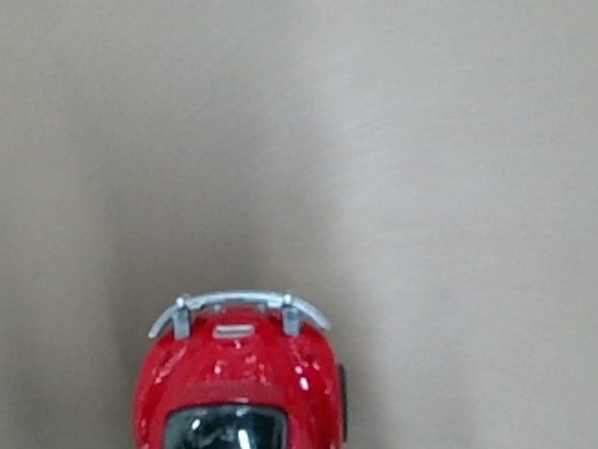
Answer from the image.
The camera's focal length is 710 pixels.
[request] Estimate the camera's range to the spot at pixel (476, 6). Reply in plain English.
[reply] The z-distance from the camera to the spot at pixel (476, 6) is 9.0in.
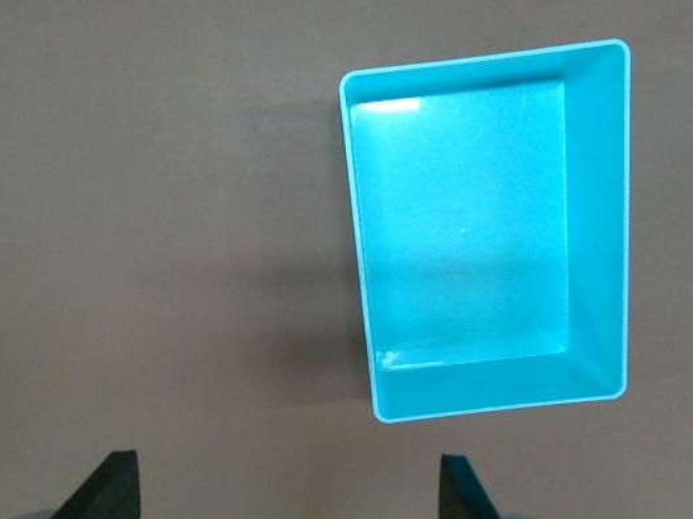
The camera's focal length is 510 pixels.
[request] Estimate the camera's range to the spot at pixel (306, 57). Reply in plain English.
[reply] The z-distance from the camera to the spot at pixel (306, 57) is 20.6in.
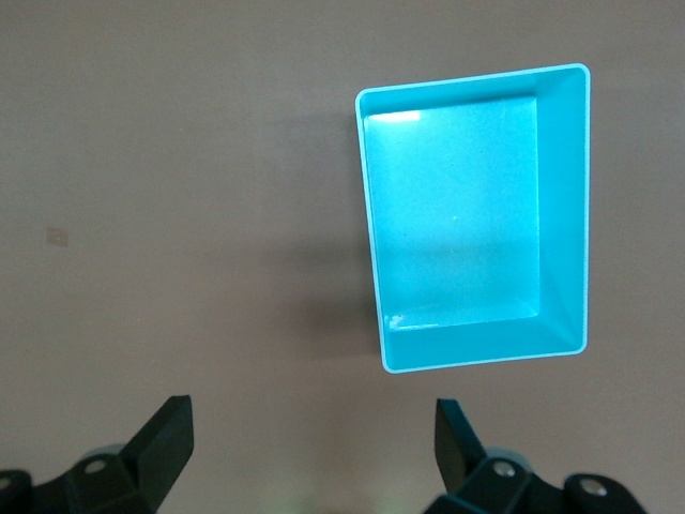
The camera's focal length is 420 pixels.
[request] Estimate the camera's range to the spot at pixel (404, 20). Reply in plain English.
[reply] The z-distance from the camera to the spot at pixel (404, 20) is 19.7in.
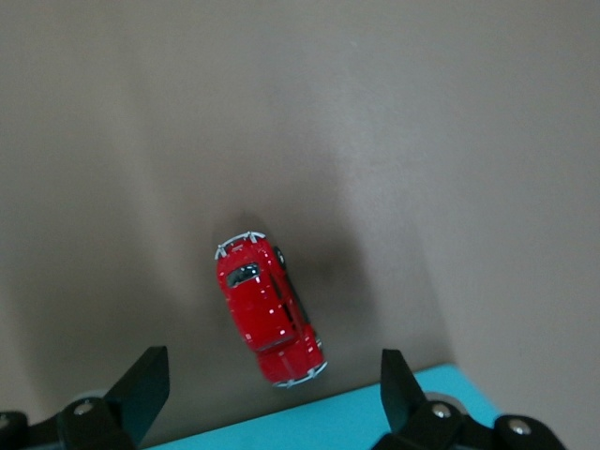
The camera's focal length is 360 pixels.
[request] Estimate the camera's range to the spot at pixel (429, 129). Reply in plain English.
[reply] The z-distance from the camera to the spot at pixel (429, 129) is 9.8in.
